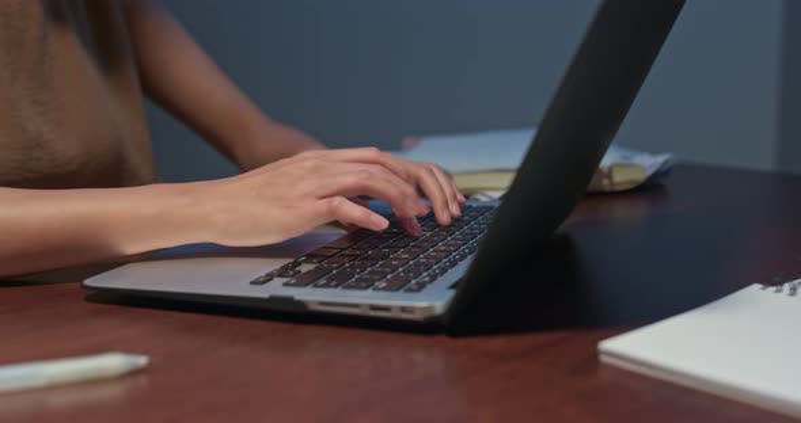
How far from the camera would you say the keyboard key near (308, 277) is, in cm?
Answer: About 89.4 cm.
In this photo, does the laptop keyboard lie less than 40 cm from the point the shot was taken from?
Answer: No.
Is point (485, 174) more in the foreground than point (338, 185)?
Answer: No.
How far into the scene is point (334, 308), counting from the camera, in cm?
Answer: About 85.0 cm.
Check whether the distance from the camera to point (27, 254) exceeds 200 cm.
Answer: No.
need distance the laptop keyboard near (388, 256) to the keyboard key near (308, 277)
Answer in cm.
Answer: About 6.9 cm.
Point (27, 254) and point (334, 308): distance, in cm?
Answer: About 27.7 cm.
